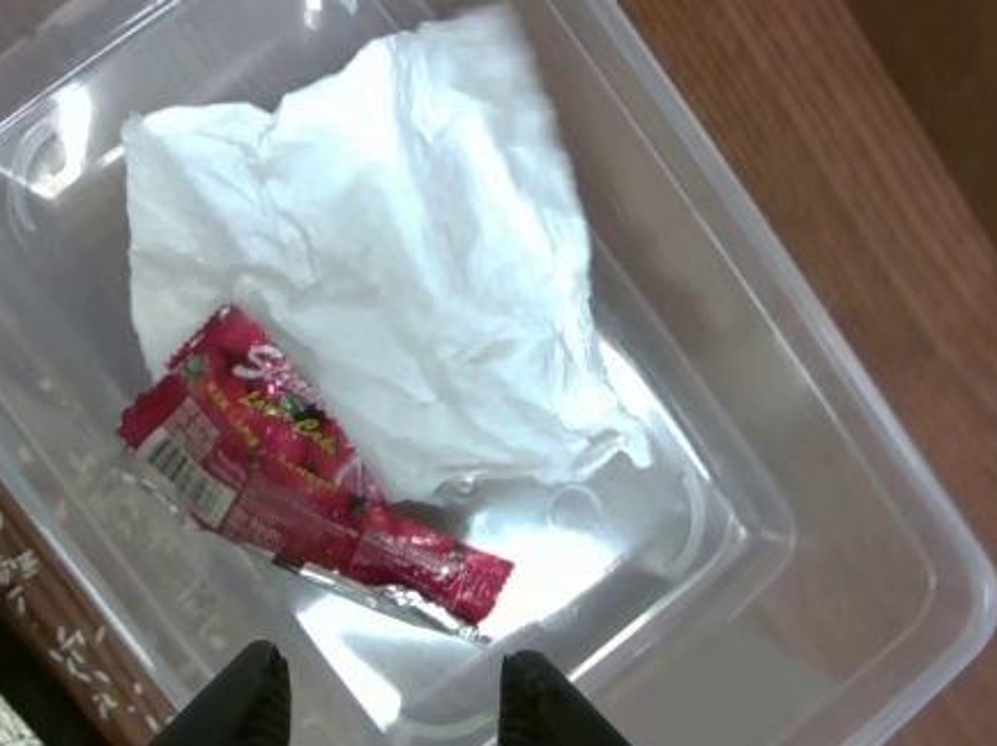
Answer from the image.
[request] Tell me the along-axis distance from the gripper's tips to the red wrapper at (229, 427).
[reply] Approx. 15.4 centimeters
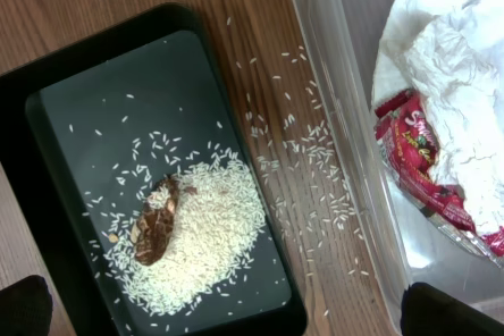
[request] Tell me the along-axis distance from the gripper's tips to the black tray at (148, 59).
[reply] Approx. 23.3 centimeters
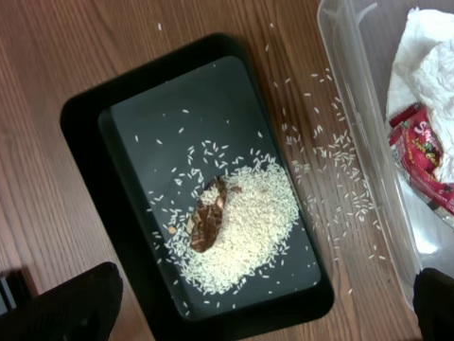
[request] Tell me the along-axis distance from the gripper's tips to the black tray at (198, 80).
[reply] Approx. 23.4 centimeters
